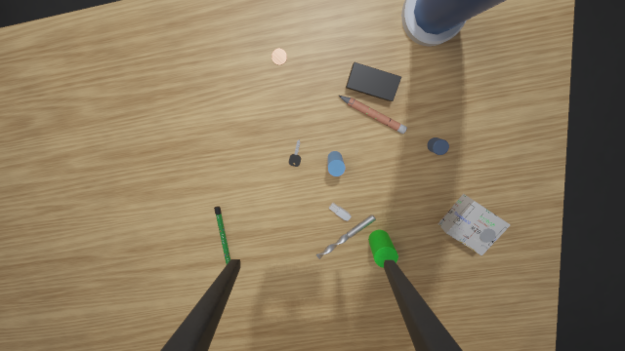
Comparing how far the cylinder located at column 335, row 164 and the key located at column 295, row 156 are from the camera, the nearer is the cylinder.
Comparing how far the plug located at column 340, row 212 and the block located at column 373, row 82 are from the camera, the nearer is the block.
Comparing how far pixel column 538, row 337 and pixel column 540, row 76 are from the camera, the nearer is pixel column 540, row 76.
